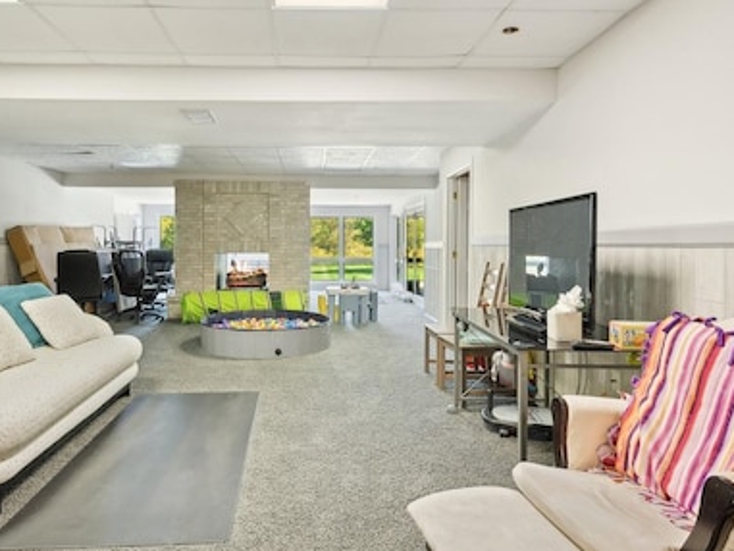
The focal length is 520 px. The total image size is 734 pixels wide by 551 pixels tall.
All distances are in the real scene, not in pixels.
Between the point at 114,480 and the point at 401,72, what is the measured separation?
3.19 m

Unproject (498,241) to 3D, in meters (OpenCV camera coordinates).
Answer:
(1.21, -0.33, 5.06)

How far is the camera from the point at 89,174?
9062 mm

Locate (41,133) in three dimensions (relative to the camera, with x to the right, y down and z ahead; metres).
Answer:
(-3.07, -1.33, 4.60)

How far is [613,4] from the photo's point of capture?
9.40 ft

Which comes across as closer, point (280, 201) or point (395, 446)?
point (395, 446)

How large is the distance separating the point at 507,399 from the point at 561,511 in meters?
2.60

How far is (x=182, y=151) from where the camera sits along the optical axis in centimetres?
672

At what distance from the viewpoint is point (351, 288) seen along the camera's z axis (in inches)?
345

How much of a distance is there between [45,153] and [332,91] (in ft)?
17.1

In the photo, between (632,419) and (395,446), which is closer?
(632,419)

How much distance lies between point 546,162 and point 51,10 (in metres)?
3.45

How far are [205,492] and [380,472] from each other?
90cm

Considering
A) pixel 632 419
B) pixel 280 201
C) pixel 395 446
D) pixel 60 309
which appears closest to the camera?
pixel 632 419

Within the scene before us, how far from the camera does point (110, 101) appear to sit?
3.62 meters

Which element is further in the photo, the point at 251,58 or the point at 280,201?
the point at 280,201

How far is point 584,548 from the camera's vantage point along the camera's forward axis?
4.91ft

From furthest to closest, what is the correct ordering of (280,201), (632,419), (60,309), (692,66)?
1. (280,201)
2. (60,309)
3. (692,66)
4. (632,419)

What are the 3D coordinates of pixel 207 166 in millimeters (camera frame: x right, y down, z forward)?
(-2576, -1751, 8102)

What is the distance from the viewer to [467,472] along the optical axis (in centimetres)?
287

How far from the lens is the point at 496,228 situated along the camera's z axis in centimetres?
520

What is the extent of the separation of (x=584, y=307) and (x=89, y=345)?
326 cm

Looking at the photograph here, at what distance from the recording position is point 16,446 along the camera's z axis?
2272 millimetres
